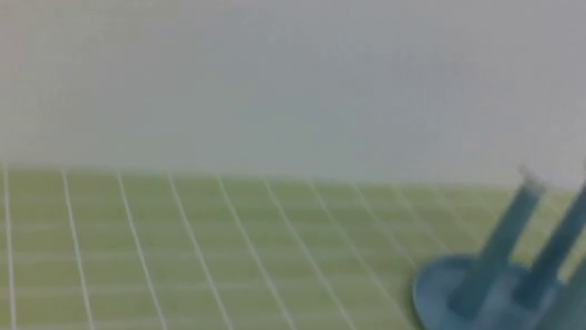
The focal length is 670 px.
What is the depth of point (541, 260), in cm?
55.1
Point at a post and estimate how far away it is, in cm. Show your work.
Pixel: (466, 301)
Edges: (458, 313), (538, 183)
Size in pixels = sqrt((538 - 458)^2 + (313 - 183)^2) = 153 px
Real size: about 11.3 cm
Depth = focal length * real size / size in pixels = 670 * 11.3 / 153 = 49.5 cm
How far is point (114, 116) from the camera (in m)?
0.583
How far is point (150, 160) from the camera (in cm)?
61.4
